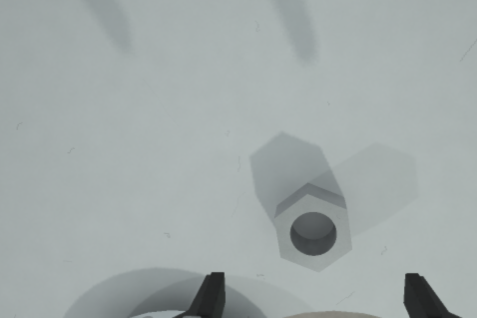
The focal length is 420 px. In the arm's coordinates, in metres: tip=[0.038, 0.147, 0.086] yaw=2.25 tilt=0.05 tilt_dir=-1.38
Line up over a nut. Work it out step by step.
Nut: pixel (312, 248)
Spot straight below the gripper: (313, 224)
Gap right in the image ≈ 0.000 m
Gap up in the image ≈ -0.009 m
Image right, in the arm's axes = (cos(yaw), sin(yaw)) = (cos(2.25), sin(2.25)) = (-0.628, 0.778)
Image up, in the arm's axes = (-sin(yaw), cos(yaw)) = (-0.778, -0.628)
Move = gap right · image right + gap up · image up = 0.000 · (-0.628, 0.778) + (-0.009) · (-0.778, -0.628) = (0.007, 0.006) m
Goal = tip + move = (0.038, 0.147) + (0.007, 0.006) = (0.045, 0.153) m
Distance to move = √(0.007² + 0.006²) = 0.009 m
Lined up before the move (within 0.02 m)? 0.009 < 0.02, so yes
